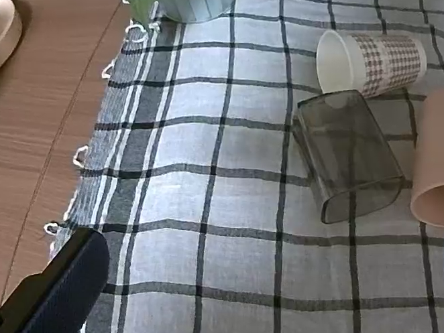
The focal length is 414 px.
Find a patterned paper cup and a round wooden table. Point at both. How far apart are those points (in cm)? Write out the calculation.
Patterned paper cup: at (370, 62), depth ≈ 35.7 cm
Round wooden table: at (13, 141), depth ≈ 37.4 cm
Difference across the image ≈ 37.0 cm
Depth difference = 37.4 − 35.7 = 1.7 cm
Total distance = √(difference across the image² + depth difference²) = √(37.0² + 1.7²) = 37.0 cm
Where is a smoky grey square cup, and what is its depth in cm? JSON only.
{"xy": [346, 154], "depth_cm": 30.3}
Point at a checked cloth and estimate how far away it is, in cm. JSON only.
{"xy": [255, 304], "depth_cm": 28.4}
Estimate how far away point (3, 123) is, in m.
0.389
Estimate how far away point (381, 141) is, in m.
0.312
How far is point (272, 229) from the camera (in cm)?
32.3
